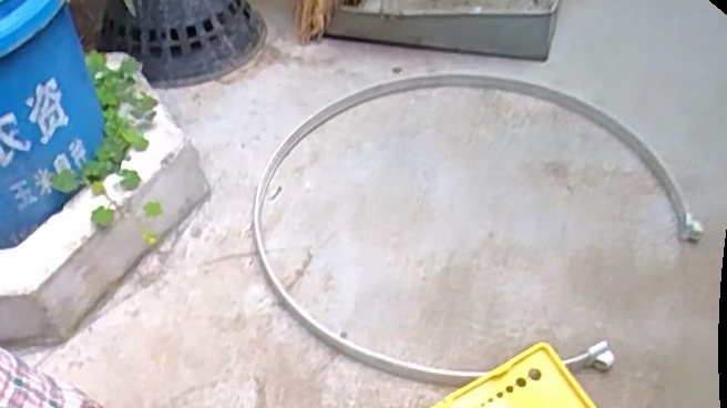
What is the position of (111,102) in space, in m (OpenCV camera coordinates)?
(-0.257, -0.103, 0.713)

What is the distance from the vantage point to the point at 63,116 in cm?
59.6

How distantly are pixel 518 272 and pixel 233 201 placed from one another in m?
0.300

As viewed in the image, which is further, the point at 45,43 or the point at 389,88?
the point at 389,88

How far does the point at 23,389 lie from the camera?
0.295 m

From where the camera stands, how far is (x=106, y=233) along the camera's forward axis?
0.612 metres

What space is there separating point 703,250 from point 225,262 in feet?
1.435

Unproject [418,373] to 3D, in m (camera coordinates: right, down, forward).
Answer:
(0.043, 0.133, 0.548)

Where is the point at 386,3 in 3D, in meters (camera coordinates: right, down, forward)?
(0.030, -0.262, 0.914)

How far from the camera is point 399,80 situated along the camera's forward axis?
846 millimetres

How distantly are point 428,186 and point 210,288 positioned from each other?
0.794 feet

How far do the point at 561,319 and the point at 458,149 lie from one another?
24.0 cm

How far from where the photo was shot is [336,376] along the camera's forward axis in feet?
1.851

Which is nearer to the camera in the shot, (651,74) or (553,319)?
(553,319)

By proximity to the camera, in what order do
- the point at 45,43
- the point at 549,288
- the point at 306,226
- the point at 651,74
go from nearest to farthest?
the point at 45,43 → the point at 549,288 → the point at 306,226 → the point at 651,74

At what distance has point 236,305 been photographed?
0.626 m

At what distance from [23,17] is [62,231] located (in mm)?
181

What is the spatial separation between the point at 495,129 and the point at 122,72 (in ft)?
1.340

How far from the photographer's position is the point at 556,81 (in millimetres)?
836

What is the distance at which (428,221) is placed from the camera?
2.238 ft

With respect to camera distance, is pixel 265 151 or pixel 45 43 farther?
pixel 265 151

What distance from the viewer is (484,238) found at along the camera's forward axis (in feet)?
2.165

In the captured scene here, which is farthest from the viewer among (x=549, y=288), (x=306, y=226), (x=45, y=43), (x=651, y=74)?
(x=651, y=74)
